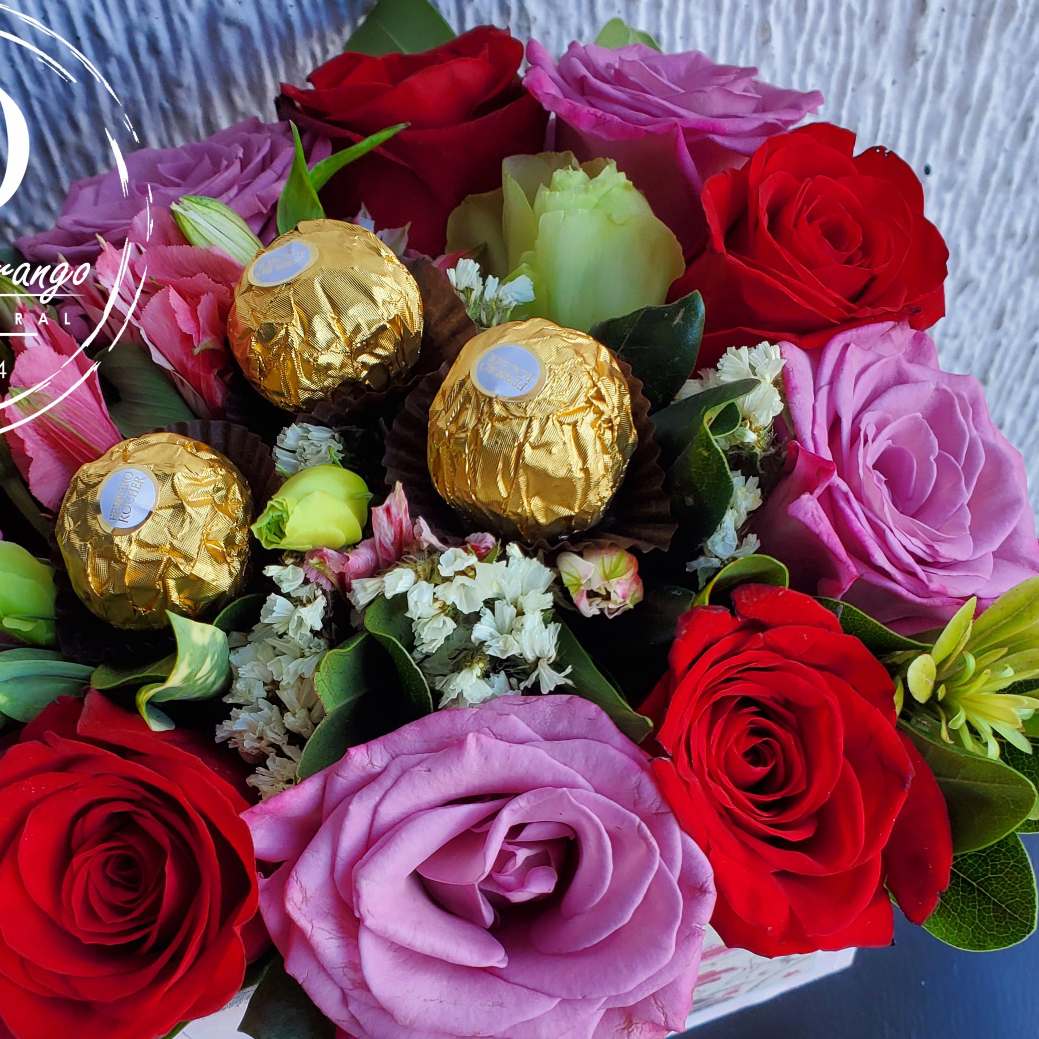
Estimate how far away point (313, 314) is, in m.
0.231
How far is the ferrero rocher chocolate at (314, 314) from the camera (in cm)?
24.6
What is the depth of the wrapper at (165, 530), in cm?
24.9
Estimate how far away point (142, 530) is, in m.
0.233
